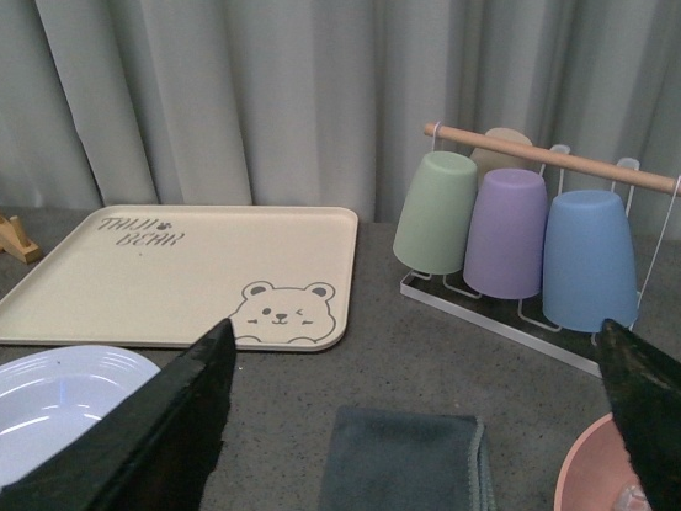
(1) fingertips to the grey cloth at column 404, row 462, full move in tool frame pls
(Unit: millimeters)
Solution: Right 20 mm; down 267 mm; forward 149 mm.
